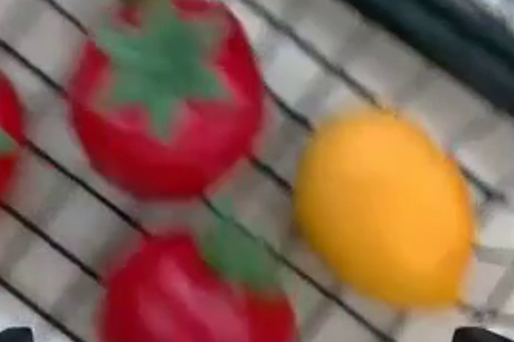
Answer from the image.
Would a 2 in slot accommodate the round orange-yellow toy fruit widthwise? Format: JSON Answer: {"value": false}
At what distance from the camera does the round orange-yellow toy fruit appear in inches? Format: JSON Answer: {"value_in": 7.9}
